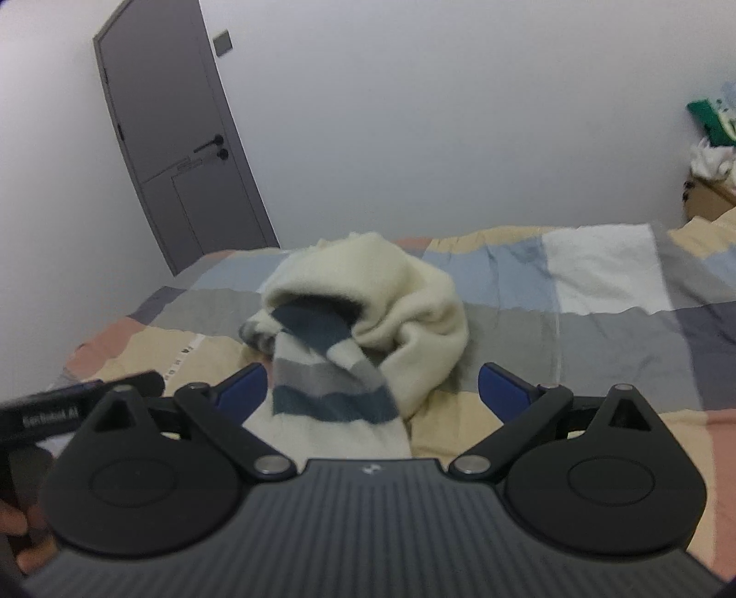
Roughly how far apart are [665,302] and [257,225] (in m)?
1.50

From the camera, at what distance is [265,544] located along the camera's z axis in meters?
0.04

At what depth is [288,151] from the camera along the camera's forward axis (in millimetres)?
1258

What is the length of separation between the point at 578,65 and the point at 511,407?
1.14m

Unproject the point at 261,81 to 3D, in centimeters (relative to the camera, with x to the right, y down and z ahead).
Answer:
(-43.5, -80.5, 112.9)

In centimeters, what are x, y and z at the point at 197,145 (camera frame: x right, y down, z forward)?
(-82.8, -66.4, 137.9)

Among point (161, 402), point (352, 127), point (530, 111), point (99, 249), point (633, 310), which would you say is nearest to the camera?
point (161, 402)

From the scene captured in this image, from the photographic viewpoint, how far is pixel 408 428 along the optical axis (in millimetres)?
357

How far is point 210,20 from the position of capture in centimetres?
102.8

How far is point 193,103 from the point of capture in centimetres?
127.4

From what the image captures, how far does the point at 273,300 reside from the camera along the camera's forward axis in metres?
0.41

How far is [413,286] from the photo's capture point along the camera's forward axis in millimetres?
422

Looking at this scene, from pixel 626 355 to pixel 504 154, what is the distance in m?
0.85

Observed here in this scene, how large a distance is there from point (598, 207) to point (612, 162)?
167 millimetres

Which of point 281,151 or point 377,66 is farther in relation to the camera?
point 281,151

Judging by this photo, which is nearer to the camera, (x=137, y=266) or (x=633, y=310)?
(x=633, y=310)

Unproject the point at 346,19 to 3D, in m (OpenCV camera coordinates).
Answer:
(-0.087, -0.906, 0.909)

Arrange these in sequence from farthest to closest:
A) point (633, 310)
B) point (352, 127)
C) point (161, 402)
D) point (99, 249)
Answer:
point (99, 249)
point (352, 127)
point (633, 310)
point (161, 402)

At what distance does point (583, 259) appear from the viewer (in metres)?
0.46

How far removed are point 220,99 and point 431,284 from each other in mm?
1356

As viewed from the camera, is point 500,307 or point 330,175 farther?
point 330,175

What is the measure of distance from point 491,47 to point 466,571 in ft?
3.83

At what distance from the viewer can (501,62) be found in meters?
0.85
